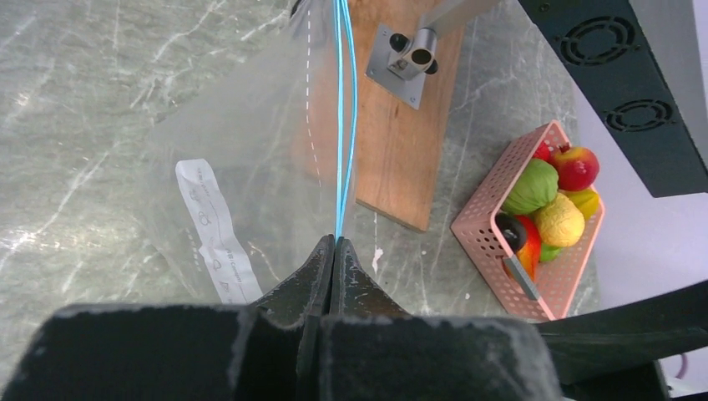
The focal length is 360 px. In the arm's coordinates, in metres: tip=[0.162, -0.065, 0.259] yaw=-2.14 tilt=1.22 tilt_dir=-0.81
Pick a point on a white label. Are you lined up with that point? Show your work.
White label: at (222, 251)
Where the gripper would land, going straight down: (206, 273)
Gap right in the picture ~ 0.013 m
Gap up in the picture ~ 0.024 m
Picture right, in the arm's axes = (cos(yaw), sin(yaw)) = (cos(-2.14), sin(-2.14)) = (-0.539, -0.842)
Picture up, in the arm's axes = (-sin(yaw), cos(yaw)) = (0.842, -0.539)
Move = gap right * picture right + gap up * picture up = 0.013 * (-0.539, -0.842) + 0.024 * (0.842, -0.539) = (0.013, -0.024) m
Target = tip + move = (0.162, -0.065) + (0.013, -0.024) = (0.175, -0.089) m
Distance to move = sqrt(0.013**2 + (-0.024)**2) = 0.027 m
Lined up (within 0.02 m)? 0.027 >= 0.02, so no
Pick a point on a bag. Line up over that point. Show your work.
Bag: at (249, 179)
Where the gripper would land, going straight down: (206, 273)
Gap right in the picture ~ 0.033 m
Gap up in the picture ~ 0.104 m
Picture right, in the arm's axes = (cos(yaw), sin(yaw)) = (cos(-2.14), sin(-2.14)) = (-0.539, -0.842)
Picture up, in the arm's axes = (-sin(yaw), cos(yaw)) = (0.842, -0.539)
Move = gap right * picture right + gap up * picture up = 0.033 * (-0.539, -0.842) + 0.104 * (0.842, -0.539) = (0.070, -0.084) m
Target = tip + move = (0.162, -0.065) + (0.070, -0.084) = (0.232, -0.149) m
Distance to move = sqrt(0.070**2 + (-0.084)**2) = 0.109 m
Already lined up (within 0.02 m)? 0.109 >= 0.02, so no
